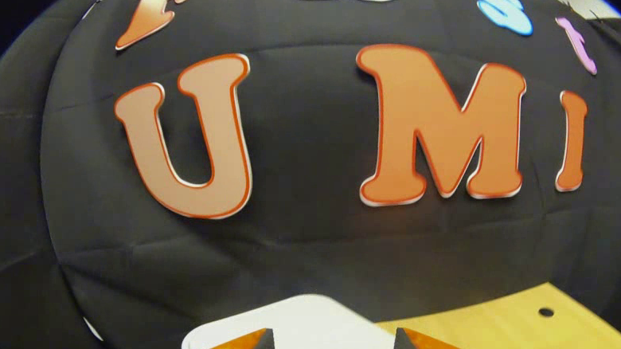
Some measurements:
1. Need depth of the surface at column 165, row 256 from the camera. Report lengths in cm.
47cm.
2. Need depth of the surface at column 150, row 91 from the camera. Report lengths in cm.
Approximately 39cm.
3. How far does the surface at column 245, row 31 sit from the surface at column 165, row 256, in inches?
I get 21in.
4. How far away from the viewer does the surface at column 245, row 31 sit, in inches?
The camera is 15in from the surface at column 245, row 31.
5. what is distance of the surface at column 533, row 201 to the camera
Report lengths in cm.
41cm.
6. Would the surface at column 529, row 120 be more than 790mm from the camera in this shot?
no
